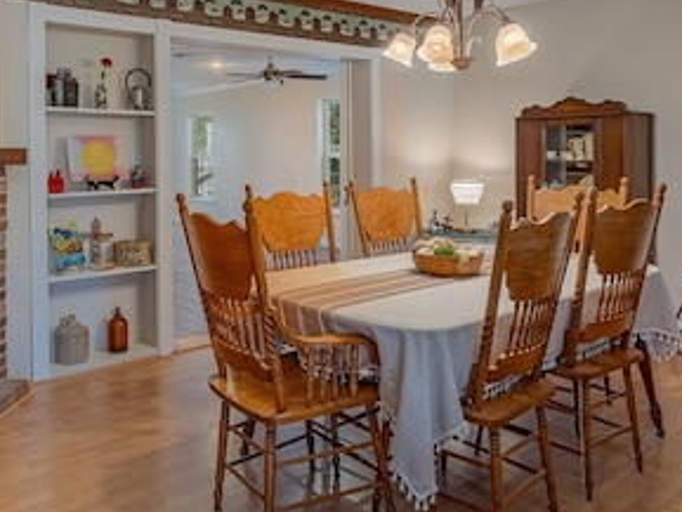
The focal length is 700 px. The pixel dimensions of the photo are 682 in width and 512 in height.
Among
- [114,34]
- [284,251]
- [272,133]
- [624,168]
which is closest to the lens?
[284,251]

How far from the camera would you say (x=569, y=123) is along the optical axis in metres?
4.97

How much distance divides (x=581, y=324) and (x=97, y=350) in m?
2.78

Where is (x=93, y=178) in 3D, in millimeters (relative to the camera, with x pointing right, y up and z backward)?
(-1468, 461, -3976)

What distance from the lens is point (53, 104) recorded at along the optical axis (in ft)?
12.1

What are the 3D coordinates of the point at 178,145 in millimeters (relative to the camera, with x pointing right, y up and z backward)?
(-2481, 1688, -10272)

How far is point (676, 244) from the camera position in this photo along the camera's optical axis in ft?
16.2

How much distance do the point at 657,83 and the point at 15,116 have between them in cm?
406

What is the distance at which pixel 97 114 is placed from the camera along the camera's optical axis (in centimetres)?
389

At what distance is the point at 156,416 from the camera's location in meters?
3.34

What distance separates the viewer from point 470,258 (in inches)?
116

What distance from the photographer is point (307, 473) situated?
2.81 meters

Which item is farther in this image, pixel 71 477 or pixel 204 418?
pixel 204 418

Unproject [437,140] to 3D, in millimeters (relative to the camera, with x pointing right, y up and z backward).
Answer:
(789, 990, -5922)

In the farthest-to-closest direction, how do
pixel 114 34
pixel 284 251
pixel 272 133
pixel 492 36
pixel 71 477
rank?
pixel 272 133 > pixel 492 36 > pixel 114 34 > pixel 284 251 > pixel 71 477

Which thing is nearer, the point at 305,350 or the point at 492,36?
the point at 305,350

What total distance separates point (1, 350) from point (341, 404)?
207cm

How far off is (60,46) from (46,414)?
200cm

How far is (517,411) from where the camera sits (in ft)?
7.64

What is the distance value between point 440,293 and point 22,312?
2304 mm

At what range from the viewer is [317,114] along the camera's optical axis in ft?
27.4

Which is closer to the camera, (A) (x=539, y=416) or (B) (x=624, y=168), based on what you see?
(A) (x=539, y=416)

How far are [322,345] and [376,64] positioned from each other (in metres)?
3.68
